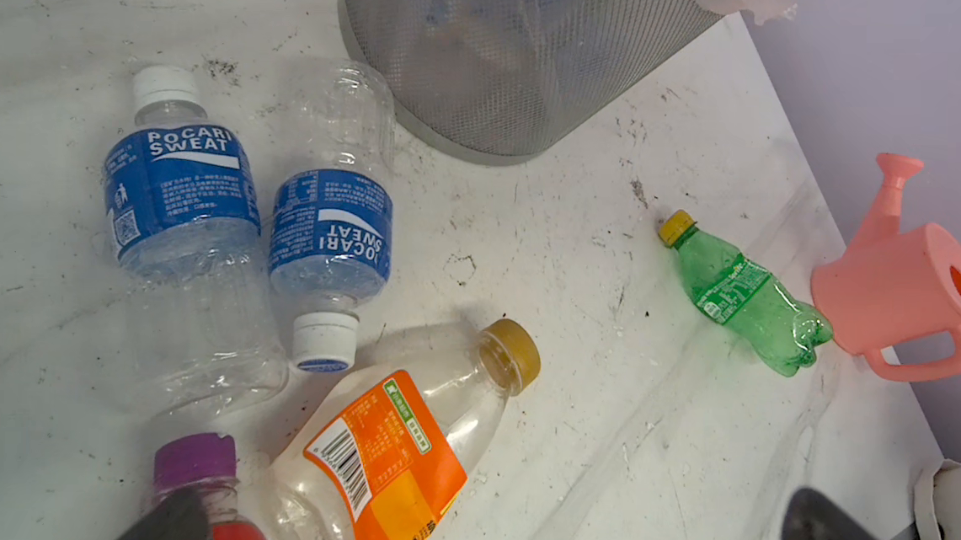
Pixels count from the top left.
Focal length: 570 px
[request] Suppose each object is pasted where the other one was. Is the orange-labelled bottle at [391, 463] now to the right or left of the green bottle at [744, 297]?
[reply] Right
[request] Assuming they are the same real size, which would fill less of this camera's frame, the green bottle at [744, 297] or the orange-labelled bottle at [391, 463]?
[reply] The green bottle
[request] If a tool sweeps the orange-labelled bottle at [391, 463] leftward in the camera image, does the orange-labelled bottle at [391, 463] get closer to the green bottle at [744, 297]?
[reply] No
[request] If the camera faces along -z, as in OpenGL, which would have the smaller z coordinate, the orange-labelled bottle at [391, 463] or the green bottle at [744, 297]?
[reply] The green bottle
